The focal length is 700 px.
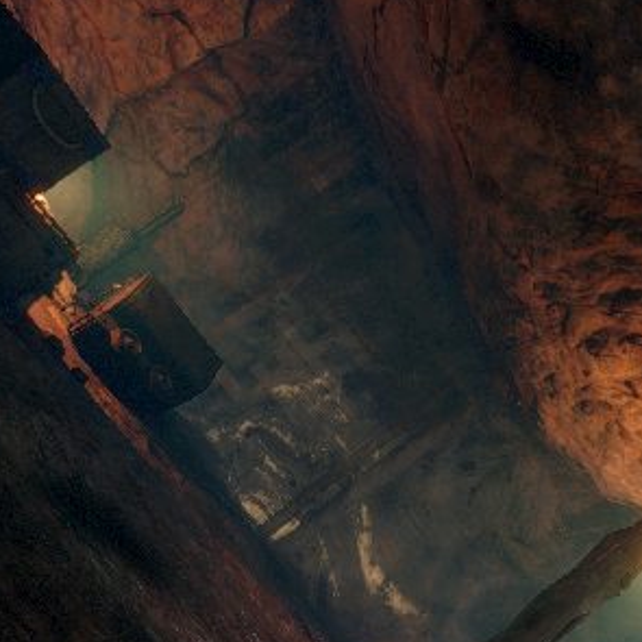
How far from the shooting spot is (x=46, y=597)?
2968 millimetres

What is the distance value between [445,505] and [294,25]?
813cm

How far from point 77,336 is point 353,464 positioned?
15.4ft

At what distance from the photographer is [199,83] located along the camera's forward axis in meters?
11.7

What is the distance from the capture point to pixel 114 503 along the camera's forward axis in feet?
17.3

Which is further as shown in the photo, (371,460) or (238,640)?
(371,460)

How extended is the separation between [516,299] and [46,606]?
244 inches

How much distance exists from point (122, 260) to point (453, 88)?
284 inches

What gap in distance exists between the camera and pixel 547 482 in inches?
443

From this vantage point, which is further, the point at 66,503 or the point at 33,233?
the point at 33,233

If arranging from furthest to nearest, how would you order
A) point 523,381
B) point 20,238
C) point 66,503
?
point 523,381
point 20,238
point 66,503

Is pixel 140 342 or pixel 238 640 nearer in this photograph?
pixel 238 640

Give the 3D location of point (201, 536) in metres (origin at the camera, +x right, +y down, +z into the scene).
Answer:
(-1.21, 2.24, 7.01)

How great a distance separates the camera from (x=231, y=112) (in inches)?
473

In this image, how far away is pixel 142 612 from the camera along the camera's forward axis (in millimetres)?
4165

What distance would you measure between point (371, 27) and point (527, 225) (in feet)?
11.8

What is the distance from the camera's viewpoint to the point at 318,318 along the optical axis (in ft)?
43.9

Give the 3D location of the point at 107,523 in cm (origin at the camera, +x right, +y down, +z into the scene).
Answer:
(-150, 147, 494)

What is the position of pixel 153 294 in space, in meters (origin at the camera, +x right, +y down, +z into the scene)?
(-2.06, -0.22, 9.29)

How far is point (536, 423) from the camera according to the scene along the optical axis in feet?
31.9

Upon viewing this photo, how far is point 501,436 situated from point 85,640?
10.0 metres

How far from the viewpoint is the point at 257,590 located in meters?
7.48

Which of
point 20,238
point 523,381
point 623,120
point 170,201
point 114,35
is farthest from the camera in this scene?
point 170,201
